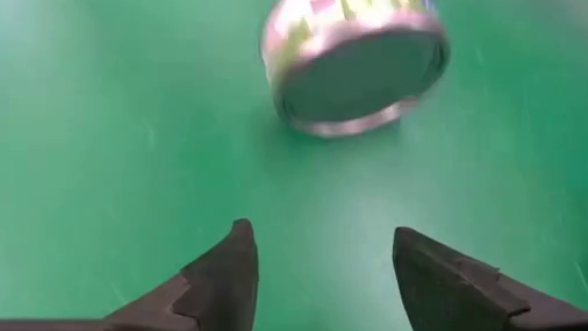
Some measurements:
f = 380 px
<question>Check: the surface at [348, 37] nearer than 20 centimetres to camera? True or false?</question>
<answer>true</answer>
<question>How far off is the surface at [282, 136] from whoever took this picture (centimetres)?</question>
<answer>21.3 centimetres</answer>
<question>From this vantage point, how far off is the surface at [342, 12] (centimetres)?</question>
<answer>14.1 centimetres</answer>
